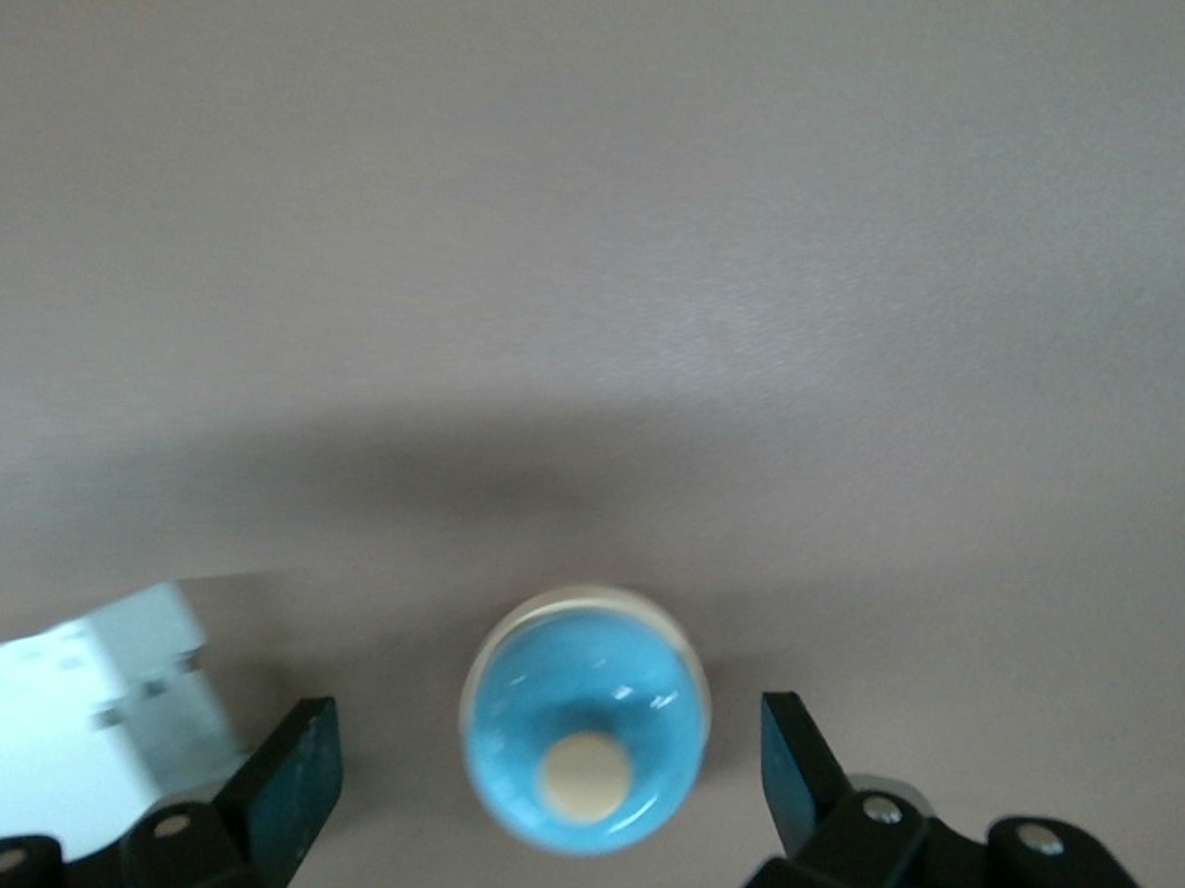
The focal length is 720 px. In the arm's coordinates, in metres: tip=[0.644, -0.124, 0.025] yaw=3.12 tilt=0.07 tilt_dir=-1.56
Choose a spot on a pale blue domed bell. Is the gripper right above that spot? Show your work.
Pale blue domed bell: at (586, 716)
Where the gripper would land: (550, 703)
Gap right in the picture ≈ 0.008 m
Gap up in the picture ≈ -0.003 m
Picture right, in the arm's axes = (cos(yaw), sin(yaw)) = (cos(3.12), sin(3.12)) = (-1.000, 0.022)
Picture up, in the arm's axes = (-sin(yaw), cos(yaw)) = (-0.022, -1.000)
Move = gap right × picture right + gap up × picture up = 0.008 × (-1.000, 0.022) + (-0.003) × (-0.022, -1.000) = (-0.008, 0.003) m
New position = tip + move = (0.644, -0.124) + (-0.008, 0.003) = (0.636, -0.121) m
Distance to move = √((-0.008)² + 0.003²) = 0.009 m
Lined up (within 0.02 m)? 0.009 < 0.02, so yes
